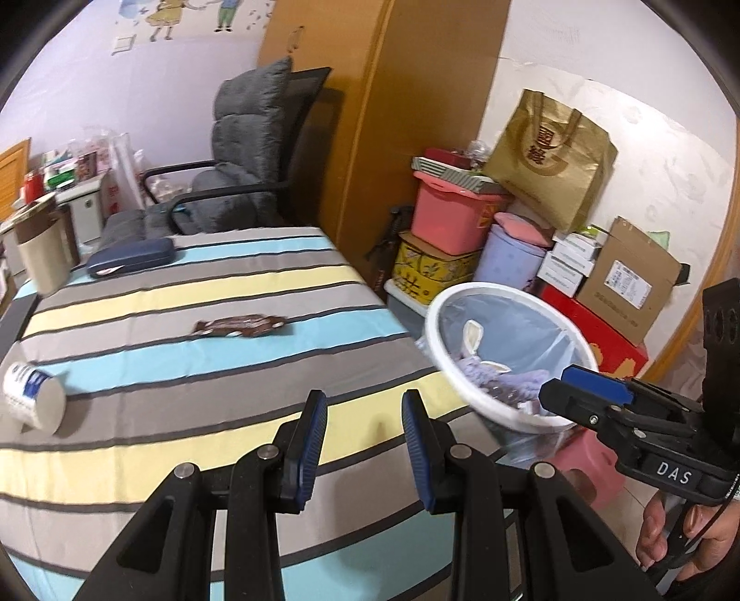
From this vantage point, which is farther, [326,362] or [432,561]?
[326,362]

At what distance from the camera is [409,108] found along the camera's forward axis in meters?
0.583

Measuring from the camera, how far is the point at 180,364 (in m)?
0.206

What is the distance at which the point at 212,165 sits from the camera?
27.71 inches

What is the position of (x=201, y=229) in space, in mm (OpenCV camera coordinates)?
(-358, -204, 516)

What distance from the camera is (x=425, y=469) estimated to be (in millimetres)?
73

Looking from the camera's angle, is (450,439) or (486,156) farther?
(486,156)

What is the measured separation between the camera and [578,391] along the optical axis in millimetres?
119

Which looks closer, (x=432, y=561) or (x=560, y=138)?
(x=432, y=561)

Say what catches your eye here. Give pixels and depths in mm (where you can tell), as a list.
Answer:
- brown snack wrapper (238, 325): 252 mm
- gold bag (550, 162): 490 mm
- beige jug (44, 257)
- pink bin (451, 215): 717 mm
- white yogurt cup (33, 398)
- grey office chair (231, 176): 570 mm

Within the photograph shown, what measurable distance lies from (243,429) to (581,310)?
801 millimetres

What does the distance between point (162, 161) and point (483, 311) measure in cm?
123.8

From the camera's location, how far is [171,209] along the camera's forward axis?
0.361m

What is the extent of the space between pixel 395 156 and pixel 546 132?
1.334ft

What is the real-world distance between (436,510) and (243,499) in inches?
1.99

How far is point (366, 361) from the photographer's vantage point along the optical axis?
0.849 feet

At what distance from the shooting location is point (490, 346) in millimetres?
423

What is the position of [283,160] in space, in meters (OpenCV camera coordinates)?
(-0.179, -0.349, 0.519)
